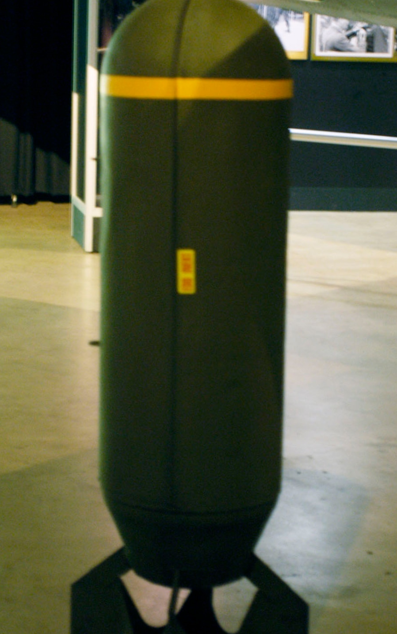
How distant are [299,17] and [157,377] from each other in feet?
25.9

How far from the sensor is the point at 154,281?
1.68m

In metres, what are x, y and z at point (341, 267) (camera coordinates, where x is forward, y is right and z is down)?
(6.34, 0.92, -0.32)

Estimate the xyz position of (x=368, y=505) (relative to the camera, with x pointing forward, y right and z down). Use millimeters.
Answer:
(2816, 485, 539)

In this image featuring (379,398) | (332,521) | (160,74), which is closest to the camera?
(160,74)

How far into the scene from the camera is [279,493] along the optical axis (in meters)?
1.83

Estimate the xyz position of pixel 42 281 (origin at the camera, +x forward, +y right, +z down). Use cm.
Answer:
(563, -89, -20)

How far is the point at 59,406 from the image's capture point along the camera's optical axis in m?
3.59

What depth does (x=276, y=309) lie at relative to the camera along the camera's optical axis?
5.76ft

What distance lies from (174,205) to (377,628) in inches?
43.2

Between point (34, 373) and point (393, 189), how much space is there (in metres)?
6.04

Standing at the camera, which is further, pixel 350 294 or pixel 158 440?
pixel 350 294

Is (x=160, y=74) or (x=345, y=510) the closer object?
(x=160, y=74)

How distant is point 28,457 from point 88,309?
196 cm

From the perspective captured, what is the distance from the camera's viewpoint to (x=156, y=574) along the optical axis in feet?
5.96

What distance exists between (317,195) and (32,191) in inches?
104

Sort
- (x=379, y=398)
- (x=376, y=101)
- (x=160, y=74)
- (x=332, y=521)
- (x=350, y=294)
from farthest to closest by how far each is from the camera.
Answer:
1. (x=376, y=101)
2. (x=350, y=294)
3. (x=379, y=398)
4. (x=332, y=521)
5. (x=160, y=74)

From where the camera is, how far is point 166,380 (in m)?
1.70

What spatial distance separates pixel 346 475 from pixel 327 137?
3183 millimetres

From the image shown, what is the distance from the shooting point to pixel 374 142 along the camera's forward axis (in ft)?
18.2

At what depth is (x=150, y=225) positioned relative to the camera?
167cm

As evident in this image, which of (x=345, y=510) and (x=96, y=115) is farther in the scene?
(x=96, y=115)

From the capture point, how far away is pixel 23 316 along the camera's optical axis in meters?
4.86
